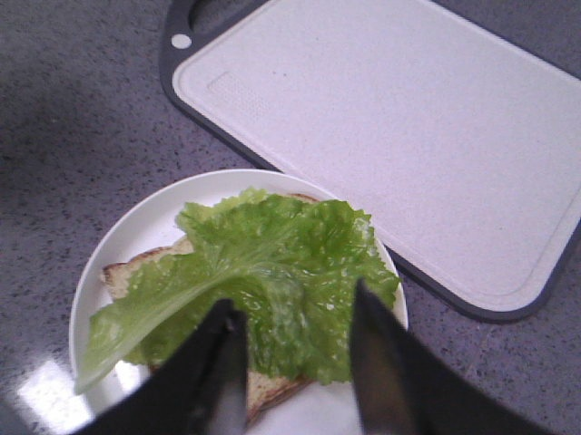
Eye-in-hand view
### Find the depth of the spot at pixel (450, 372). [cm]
7.7

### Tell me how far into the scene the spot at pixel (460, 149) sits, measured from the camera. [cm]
33.7

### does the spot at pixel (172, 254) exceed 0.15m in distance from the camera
Yes.

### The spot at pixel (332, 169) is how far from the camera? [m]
0.320

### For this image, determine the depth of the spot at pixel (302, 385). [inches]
9.3

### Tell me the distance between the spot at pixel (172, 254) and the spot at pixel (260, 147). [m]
0.107

